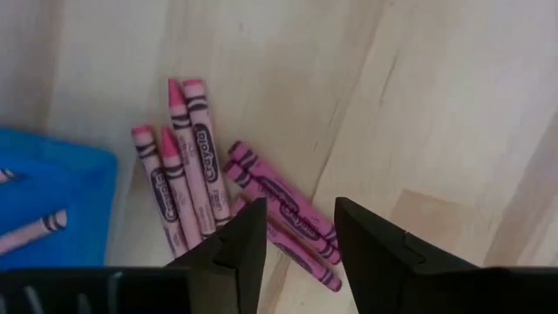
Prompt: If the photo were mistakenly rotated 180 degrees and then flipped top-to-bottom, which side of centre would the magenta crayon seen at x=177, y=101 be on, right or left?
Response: right

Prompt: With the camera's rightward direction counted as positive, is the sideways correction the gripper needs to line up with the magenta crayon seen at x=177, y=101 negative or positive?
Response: negative

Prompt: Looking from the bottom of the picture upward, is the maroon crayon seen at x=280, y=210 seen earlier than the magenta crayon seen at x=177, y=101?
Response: yes

